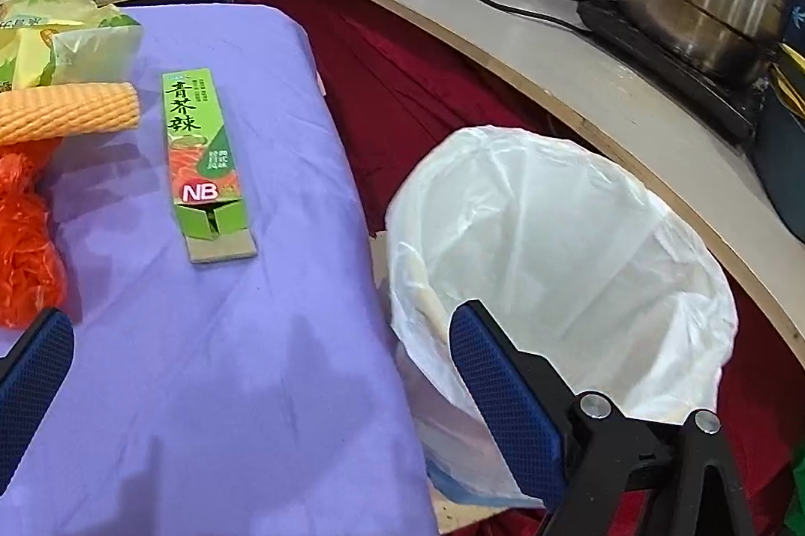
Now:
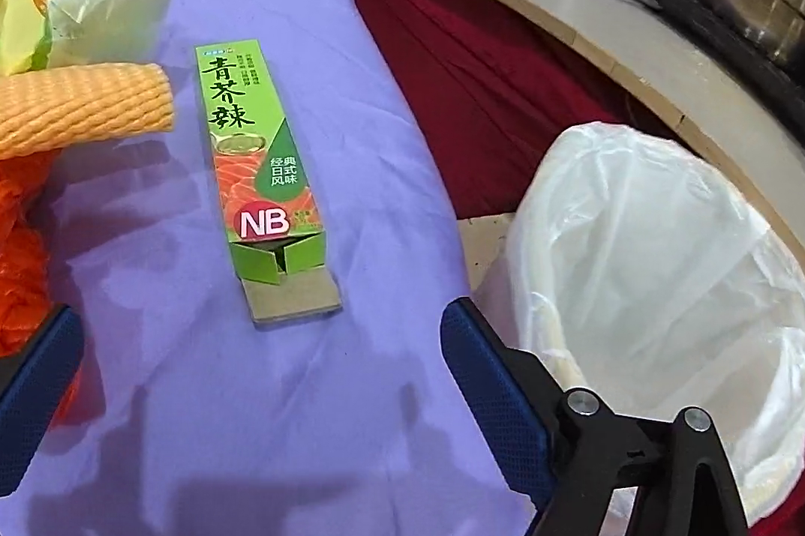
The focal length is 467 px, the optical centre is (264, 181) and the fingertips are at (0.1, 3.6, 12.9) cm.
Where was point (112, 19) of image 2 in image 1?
[99, 51]
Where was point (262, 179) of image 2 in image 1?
[202, 165]
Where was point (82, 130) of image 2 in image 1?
[77, 124]
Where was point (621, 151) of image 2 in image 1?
[515, 150]
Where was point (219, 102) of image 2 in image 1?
[176, 113]
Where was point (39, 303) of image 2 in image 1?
[41, 240]
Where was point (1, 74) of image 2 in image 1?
[18, 87]
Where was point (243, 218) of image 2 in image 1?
[185, 189]
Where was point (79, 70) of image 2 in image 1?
[74, 86]
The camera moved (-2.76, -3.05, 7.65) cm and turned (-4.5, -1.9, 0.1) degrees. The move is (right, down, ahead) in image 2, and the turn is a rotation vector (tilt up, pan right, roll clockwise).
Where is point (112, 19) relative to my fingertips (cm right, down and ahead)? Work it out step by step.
Match in image 1: (99, 51)
Lens distortion: too large to triangulate
Estimated depth ~ 21.0 cm
Right of the camera ~ -7.4 cm
Down from the camera ~ -8.0 cm
From the fingertips = (right, down, depth) - fingertips = (-7.4, -8.0, 21.0) - (0.1, 3.6, 12.9) = (-7.5, -11.6, 8.1) cm
Is that point where the fingertips would close? no
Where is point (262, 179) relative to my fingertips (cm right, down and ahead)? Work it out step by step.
Match in image 1: (202, 165)
Lens distortion: small
Corrected for the turn = (202, 165) rotated by (4.5, 1.9, -0.1) degrees = (217, 128)
Parallax in y = 128 - 179 = -51 px
Pixels from centre = 128 - 181 = -53 px
Depth = (focal length * move down - pixels from centre * move ahead) / parallax = (467 * (-3.05) - (-53) * 7.65) / (-51) = (-1424.35 - (-405.45)) / (-51) = -1018.9 / (-51) = 20.0 cm
Right of the camera = (x - centre x) * depth / focal length = (262 - 264) * 20.0 / 467 = -0.1 cm
Down from the camera = (y - centre y) * depth / focal length = (179 - 181) * 20.0 / 467 = -0.1 cm
From the fingertips = (right, down, depth) - fingertips = (-0.1, -0.1, 20.0) - (0.1, 3.6, 12.9) = (-0.2, -3.7, 7.1) cm
Is that point where the fingertips would close? no
